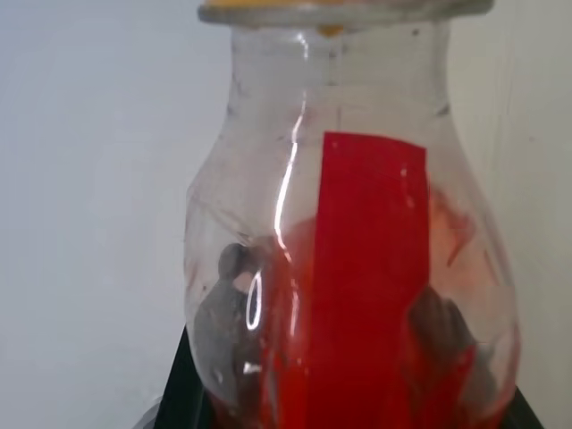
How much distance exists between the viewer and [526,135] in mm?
237

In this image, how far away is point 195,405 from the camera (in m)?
0.062

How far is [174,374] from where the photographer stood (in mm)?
64
